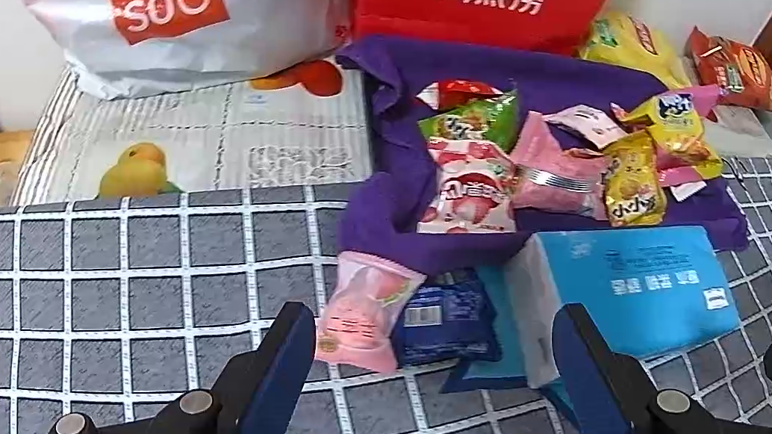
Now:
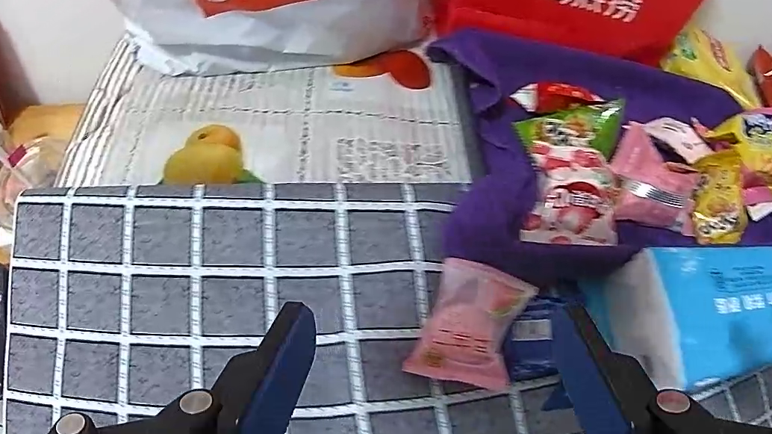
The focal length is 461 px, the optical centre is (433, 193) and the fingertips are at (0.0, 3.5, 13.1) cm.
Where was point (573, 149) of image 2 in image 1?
[468, 142]
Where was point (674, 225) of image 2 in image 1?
[583, 210]
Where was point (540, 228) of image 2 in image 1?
[437, 220]
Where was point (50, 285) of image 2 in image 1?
[6, 293]
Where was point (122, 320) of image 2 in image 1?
[65, 320]
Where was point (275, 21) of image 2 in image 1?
[190, 44]
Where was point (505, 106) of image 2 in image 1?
[409, 106]
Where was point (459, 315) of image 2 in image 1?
[350, 304]
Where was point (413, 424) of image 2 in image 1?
[313, 405]
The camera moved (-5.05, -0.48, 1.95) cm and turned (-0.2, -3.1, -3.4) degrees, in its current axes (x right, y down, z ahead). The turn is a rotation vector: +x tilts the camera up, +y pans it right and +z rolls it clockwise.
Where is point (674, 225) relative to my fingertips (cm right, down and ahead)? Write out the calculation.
In image 1: (583, 210)
Lens distortion: too large to triangulate
Depth: about 31.0 cm
Right of the camera: about 18.0 cm
Down from the camera: about 2.4 cm
From the fingertips = (right, down, depth) - fingertips = (18.0, 2.4, 31.0) - (0.0, 3.5, 13.1) = (18.0, -1.1, 17.9) cm
Is that point where the fingertips would close? no
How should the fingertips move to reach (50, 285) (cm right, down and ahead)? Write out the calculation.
In image 1: (6, 293)
Lens distortion: too large to triangulate
Depth: about 18.8 cm
Right of the camera: about -21.6 cm
Down from the camera: about 5.2 cm
From the fingertips = (right, down, depth) - fingertips = (-21.6, 5.2, 18.8) - (0.0, 3.5, 13.1) = (-21.6, 1.7, 5.7) cm
Is that point where the fingertips would close? no
